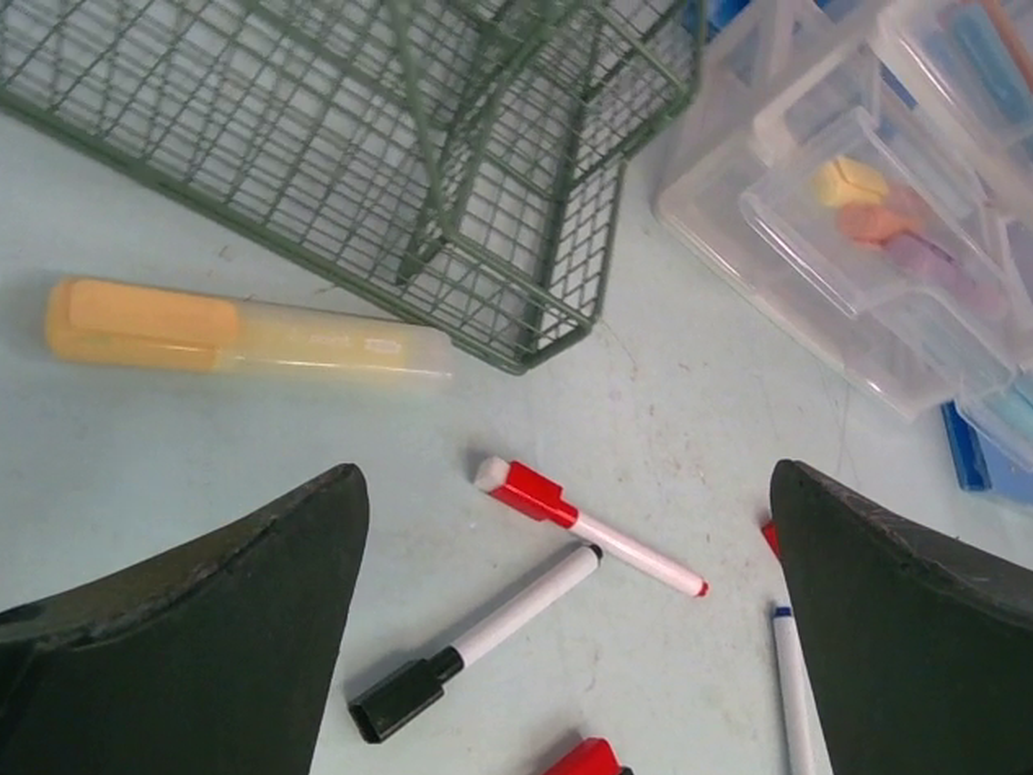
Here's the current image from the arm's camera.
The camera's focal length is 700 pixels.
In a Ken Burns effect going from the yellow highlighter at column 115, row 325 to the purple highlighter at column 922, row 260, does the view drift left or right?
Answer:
right
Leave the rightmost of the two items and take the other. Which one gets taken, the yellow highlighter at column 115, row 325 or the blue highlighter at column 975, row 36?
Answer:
the yellow highlighter
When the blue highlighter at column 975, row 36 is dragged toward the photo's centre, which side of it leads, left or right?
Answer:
left
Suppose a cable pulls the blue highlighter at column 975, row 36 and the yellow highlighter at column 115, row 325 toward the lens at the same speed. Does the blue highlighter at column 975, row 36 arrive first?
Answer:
no
